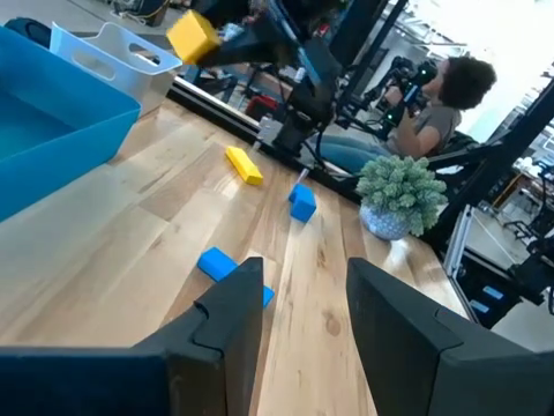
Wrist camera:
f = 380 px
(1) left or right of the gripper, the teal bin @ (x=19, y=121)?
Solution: left
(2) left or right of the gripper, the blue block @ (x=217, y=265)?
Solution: left
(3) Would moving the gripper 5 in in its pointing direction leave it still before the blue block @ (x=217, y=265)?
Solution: yes
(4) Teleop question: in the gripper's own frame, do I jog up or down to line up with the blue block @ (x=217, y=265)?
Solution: down
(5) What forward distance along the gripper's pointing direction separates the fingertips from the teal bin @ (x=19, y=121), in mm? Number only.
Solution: 306
